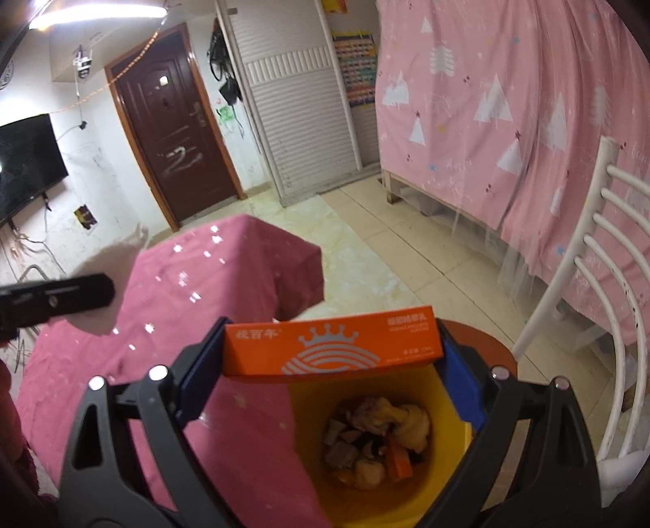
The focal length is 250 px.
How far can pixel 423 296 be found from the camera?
3.504ft

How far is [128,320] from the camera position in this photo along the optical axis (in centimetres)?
21.3

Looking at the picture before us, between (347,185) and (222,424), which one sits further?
(347,185)

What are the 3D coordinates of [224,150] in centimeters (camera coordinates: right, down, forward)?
(-101.3, -103.1, 213.0)

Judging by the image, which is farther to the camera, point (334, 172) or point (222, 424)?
point (334, 172)

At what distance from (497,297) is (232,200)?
8.178 ft

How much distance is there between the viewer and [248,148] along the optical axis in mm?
2229

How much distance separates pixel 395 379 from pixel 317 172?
1917mm

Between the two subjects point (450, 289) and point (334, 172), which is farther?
point (334, 172)

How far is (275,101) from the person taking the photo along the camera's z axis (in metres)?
1.561

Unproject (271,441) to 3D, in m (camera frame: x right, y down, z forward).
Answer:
(-0.044, 0.145, 0.152)

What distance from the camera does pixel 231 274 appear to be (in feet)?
0.777

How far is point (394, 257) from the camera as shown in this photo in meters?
1.303

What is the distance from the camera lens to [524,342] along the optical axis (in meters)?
0.347

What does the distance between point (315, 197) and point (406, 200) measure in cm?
76.8

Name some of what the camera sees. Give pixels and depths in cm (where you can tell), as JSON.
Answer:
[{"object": "yellow trash bin", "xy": [308, 430], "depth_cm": 31.9}, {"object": "long orange box", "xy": [330, 344], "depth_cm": 9.0}, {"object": "tiled floor", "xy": [407, 260], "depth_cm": 126.7}, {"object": "dark door", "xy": [175, 135], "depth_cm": 189.1}, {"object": "white metal chair", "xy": [570, 266]}]

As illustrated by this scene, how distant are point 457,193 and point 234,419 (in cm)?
121.1

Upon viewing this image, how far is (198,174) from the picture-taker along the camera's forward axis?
219.4 cm
